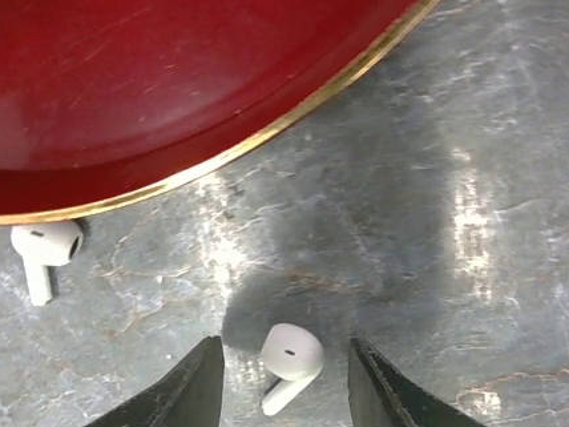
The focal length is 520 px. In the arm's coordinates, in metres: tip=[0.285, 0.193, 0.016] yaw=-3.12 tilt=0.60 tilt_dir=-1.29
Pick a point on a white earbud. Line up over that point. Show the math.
White earbud: pixel (45, 244)
Going straight down, the gripper lands at: (286, 349)
Gap right in the image ≈ -0.067 m
Gap up in the image ≈ 0.030 m
Image right, in the arm's axes = (cos(yaw), sin(yaw)) = (cos(-3.12), sin(-3.12)) = (-1.000, -0.022)
Image up, in the arm's axes = (-sin(yaw), cos(yaw)) = (0.022, -1.000)
Move = gap right × image right + gap up × image up = -0.067 × (-1.000, -0.022) + 0.030 × (0.022, -1.000) = (0.068, -0.029) m
Goal = tip + move = (0.285, 0.193) + (0.068, -0.029) = (0.353, 0.164) m
Length of the move = √(0.068² + (-0.029)²) = 0.074 m
Already lined up (within 0.02 m)? 0.074 ≥ 0.02, so no
